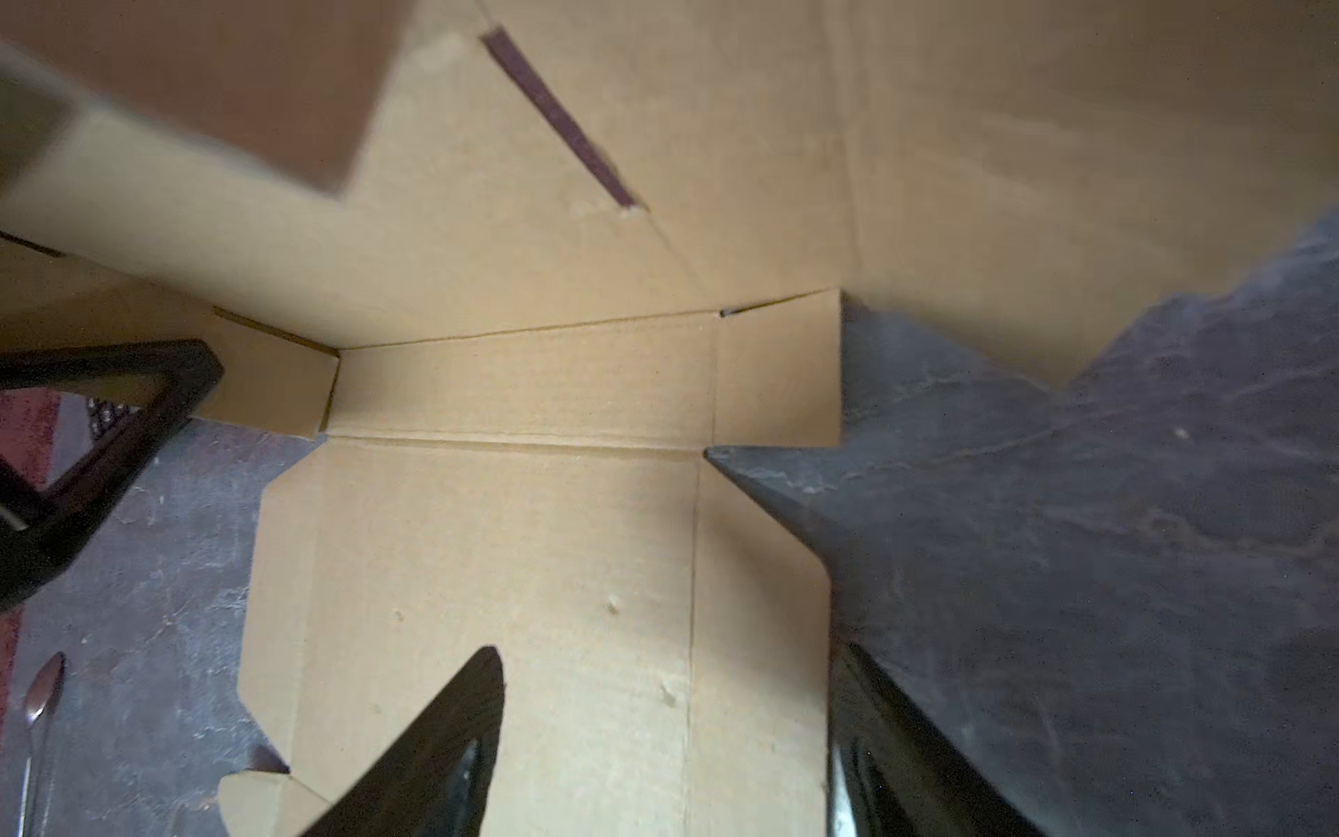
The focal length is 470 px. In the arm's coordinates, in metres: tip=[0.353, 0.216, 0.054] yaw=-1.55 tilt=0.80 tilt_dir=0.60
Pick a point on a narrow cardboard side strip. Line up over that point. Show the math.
Narrow cardboard side strip: pixel (760, 579)
Going straight down, the gripper lands at: (725, 628)
Gap right in the picture ≈ 0.010 m
Gap up in the picture ≈ 0.013 m
Picture right, in the arm's axes = (cos(yaw), sin(yaw)) = (cos(-1.55), sin(-1.55)) = (0.021, -1.000)
Picture up, in the arm's axes = (-sin(yaw), cos(yaw)) = (1.000, 0.021)
Move = gap right × picture right + gap up × picture up = 0.010 × (0.021, -1.000) + 0.013 × (1.000, 0.021) = (0.013, -0.010) m
Target = tip + move = (0.353, 0.216) + (0.013, -0.010) = (0.366, 0.206) m
Distance to move = √(0.013² + (-0.010)²) = 0.016 m
Lined up before the move (within 0.02 m)? 0.016 < 0.02, so yes
